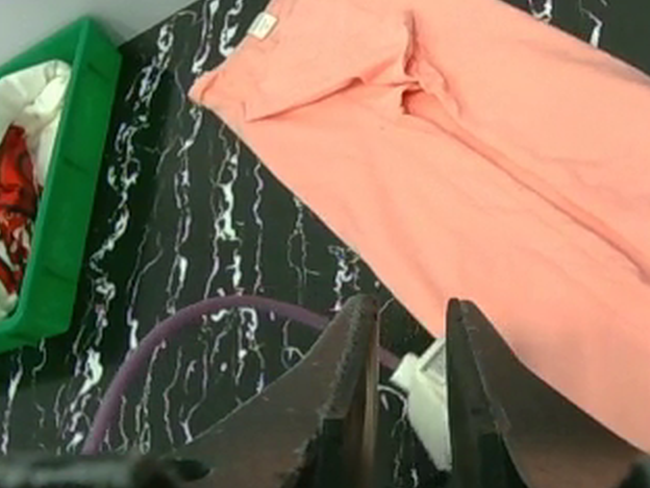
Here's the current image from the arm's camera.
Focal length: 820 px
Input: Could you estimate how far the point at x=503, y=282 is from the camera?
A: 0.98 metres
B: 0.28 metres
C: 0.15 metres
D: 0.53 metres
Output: D
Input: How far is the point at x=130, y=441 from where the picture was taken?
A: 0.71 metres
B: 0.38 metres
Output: A
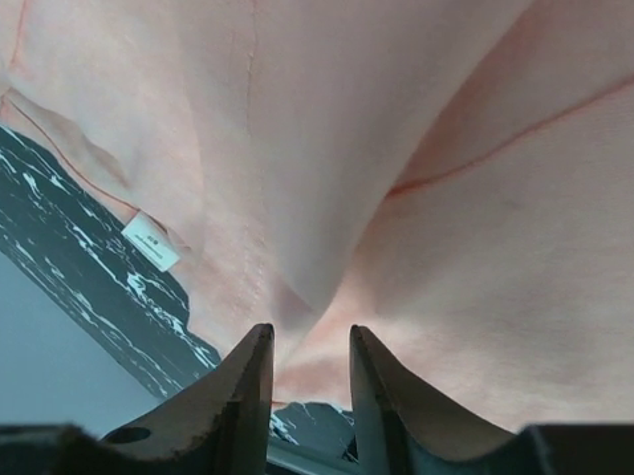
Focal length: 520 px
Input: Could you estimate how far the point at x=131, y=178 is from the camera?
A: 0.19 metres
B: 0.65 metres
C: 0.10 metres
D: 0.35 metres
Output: A
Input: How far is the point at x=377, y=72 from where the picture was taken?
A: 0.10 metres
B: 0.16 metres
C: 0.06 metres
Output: A
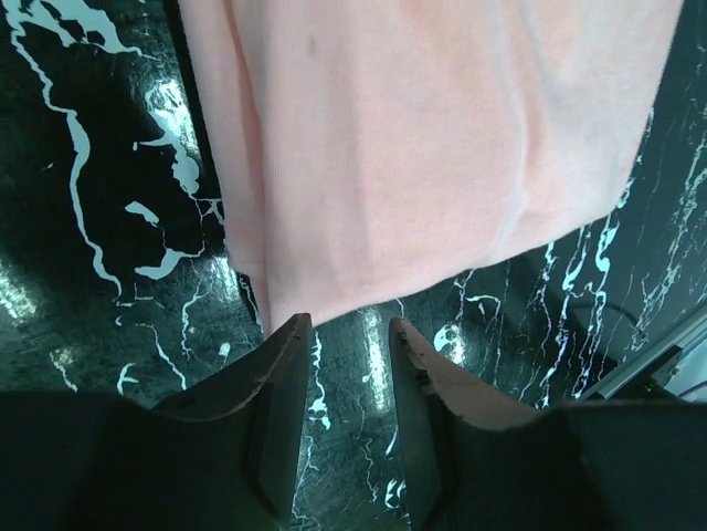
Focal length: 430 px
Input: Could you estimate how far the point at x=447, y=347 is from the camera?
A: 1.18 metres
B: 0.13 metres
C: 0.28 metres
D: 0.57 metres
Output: C
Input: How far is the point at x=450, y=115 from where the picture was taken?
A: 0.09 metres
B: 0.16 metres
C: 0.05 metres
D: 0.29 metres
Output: B
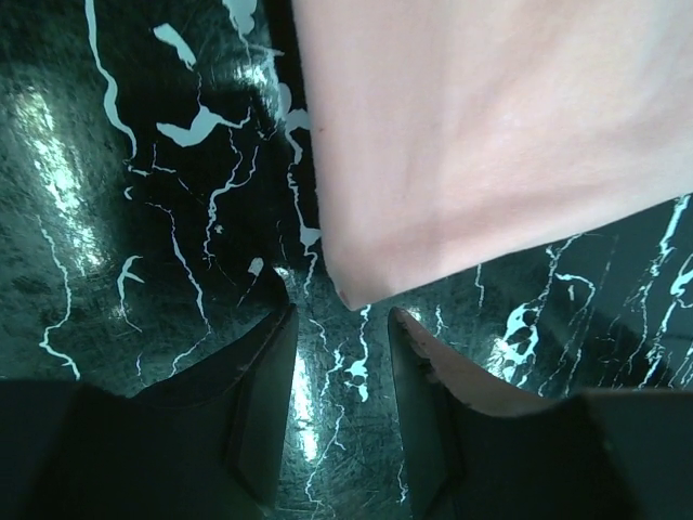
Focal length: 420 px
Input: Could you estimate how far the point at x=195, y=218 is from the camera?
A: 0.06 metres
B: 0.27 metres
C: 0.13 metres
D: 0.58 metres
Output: C
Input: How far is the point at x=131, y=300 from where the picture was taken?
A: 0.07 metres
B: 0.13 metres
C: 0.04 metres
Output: B
